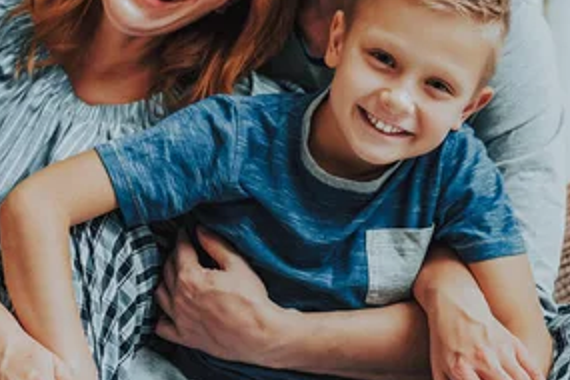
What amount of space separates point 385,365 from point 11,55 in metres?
0.61

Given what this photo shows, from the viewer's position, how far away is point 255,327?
1385 millimetres

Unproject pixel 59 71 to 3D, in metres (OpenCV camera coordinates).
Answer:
(-0.29, -0.15, 1.58)

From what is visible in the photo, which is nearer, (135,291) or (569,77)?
(135,291)

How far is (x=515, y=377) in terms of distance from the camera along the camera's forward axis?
1.31 meters

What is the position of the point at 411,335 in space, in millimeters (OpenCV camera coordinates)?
(145, 166, 1415)

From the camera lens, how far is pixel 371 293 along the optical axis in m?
1.44

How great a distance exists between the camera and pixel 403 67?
132cm

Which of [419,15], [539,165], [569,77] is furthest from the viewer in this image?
[569,77]

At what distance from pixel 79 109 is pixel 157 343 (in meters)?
0.31

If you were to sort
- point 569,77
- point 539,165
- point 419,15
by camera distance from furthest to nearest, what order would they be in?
point 569,77 → point 539,165 → point 419,15

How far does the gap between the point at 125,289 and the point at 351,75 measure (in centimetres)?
36

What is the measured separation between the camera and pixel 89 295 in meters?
1.40

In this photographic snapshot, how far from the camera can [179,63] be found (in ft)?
5.26

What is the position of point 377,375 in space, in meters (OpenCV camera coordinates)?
(0.11, 0.21, 1.42)

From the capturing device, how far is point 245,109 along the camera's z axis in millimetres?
1432

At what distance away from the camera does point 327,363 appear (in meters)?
1.40

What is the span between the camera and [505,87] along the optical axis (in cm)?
158

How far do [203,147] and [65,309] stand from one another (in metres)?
0.24

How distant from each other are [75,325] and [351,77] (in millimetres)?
400

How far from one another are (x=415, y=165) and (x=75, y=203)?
387mm

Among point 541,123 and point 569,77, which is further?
point 569,77
